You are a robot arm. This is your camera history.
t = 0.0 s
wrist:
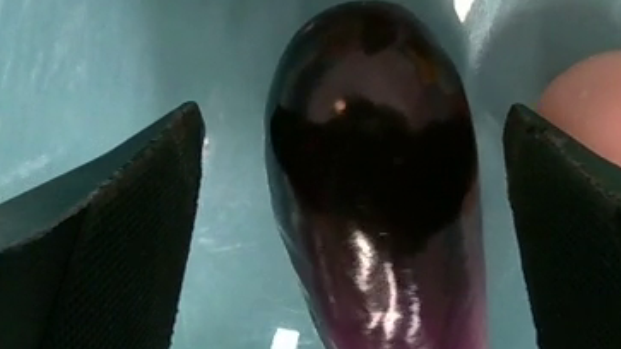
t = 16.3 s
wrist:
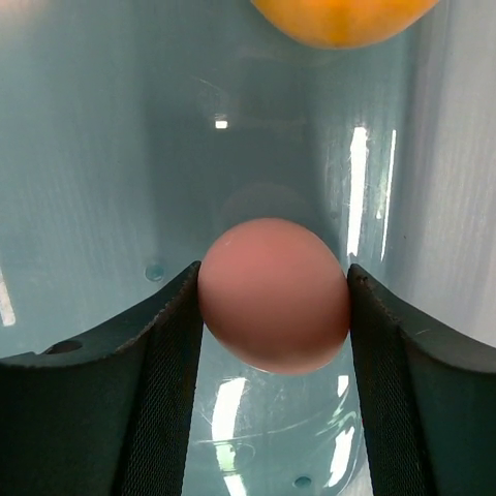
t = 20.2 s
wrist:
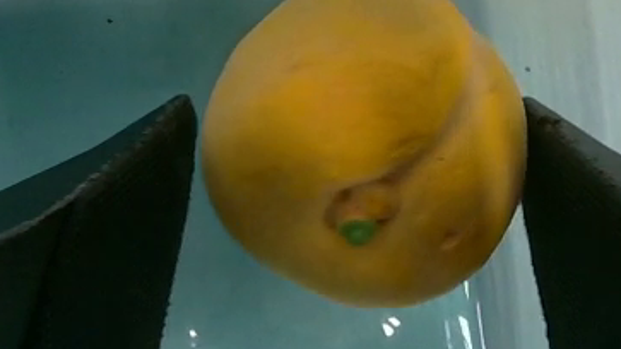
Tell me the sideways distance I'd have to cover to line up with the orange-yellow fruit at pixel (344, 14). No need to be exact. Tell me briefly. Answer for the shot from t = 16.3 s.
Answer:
About 17 millimetres to the right.
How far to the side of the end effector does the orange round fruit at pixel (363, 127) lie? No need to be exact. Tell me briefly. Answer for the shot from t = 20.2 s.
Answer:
About 3 millimetres to the right.
